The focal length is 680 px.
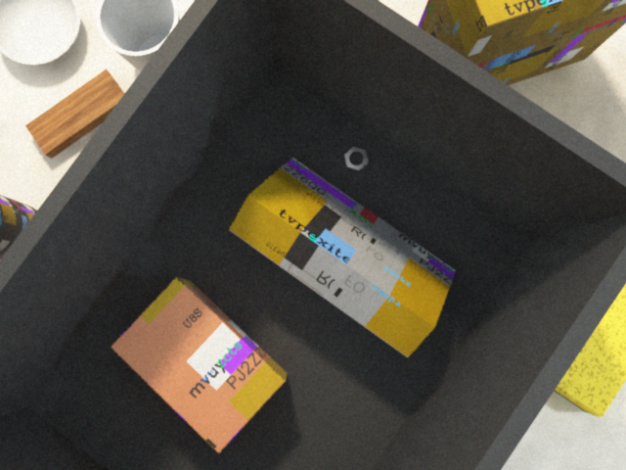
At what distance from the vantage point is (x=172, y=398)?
52.7 cm

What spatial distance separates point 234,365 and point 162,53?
9.80 inches

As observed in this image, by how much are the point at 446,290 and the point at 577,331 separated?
171 mm

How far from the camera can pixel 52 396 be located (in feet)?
1.94

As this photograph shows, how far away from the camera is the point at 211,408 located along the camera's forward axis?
20.74 inches

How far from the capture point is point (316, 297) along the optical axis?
605 millimetres

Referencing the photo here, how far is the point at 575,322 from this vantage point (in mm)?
389

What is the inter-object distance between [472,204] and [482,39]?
0.18 m

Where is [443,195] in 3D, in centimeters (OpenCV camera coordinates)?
(11.7, -3.6, 61.6)

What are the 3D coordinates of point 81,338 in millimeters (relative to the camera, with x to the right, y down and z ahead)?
(-207, 92, 597)

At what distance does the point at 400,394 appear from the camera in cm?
59.7

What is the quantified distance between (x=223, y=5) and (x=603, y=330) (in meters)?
0.41

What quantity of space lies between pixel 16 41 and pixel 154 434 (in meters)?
0.38

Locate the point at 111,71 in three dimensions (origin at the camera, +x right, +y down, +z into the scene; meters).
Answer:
(-0.189, -0.153, 0.627)

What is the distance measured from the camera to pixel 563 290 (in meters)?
0.44

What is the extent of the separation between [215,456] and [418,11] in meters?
0.44

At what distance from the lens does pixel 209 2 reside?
1.334 ft

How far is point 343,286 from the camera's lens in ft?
1.71
